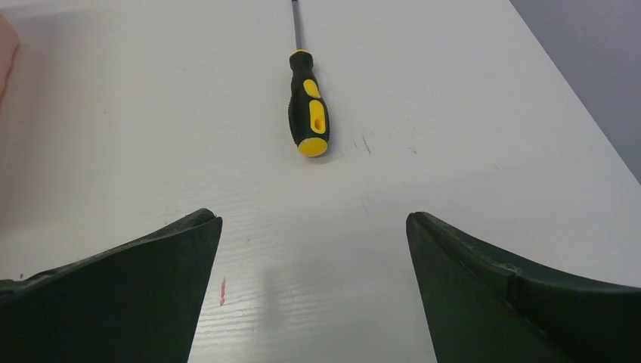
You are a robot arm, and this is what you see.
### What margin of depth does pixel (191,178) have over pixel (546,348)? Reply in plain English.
By about 18 cm.

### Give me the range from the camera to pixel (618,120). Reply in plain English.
Looks like 26 cm.

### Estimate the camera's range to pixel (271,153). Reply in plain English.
Pixel (271,153) sits about 25 cm away.

